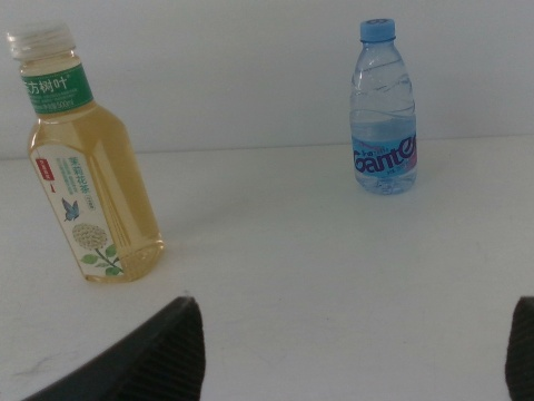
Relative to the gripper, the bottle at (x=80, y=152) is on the left.
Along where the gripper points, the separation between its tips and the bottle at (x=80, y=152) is 24.9 cm.
